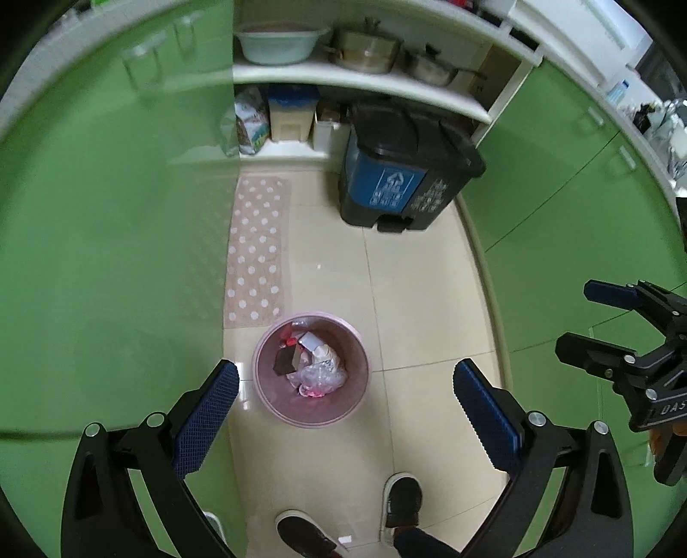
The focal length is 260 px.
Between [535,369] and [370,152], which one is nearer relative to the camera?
[370,152]

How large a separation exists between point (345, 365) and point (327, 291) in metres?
0.281

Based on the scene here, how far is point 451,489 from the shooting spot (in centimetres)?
65.0

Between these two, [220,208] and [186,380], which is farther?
[220,208]

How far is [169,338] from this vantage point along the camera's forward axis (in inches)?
12.46

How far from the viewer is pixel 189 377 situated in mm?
380

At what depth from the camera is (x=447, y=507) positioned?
621 mm

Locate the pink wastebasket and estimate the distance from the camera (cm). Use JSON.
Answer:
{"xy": [313, 375], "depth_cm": 59.9}

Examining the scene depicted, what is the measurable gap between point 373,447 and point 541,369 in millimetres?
579

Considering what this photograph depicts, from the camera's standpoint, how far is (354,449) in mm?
659

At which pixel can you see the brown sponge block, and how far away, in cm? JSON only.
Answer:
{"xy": [286, 361], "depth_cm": 58.9}

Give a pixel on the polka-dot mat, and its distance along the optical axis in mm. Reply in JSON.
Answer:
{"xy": [257, 248], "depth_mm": 820}

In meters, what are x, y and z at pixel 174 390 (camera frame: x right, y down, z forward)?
(-0.250, 0.145, 0.306)

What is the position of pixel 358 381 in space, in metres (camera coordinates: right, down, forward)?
(0.024, 0.180, 0.505)

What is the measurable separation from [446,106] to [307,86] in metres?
0.492

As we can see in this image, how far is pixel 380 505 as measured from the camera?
23.63 inches

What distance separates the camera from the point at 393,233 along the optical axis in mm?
951

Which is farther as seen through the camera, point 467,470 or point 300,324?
point 467,470

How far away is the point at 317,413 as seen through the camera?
0.490 metres

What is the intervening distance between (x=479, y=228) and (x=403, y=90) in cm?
60.3
